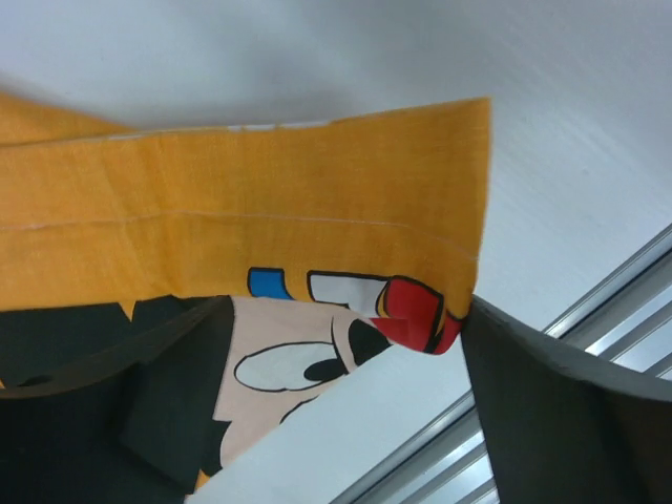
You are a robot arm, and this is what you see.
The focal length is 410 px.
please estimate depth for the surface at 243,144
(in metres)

0.215

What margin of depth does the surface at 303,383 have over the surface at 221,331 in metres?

0.152

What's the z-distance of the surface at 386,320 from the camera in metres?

0.170

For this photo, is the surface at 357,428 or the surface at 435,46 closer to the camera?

surface at 435,46

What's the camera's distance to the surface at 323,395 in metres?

0.290

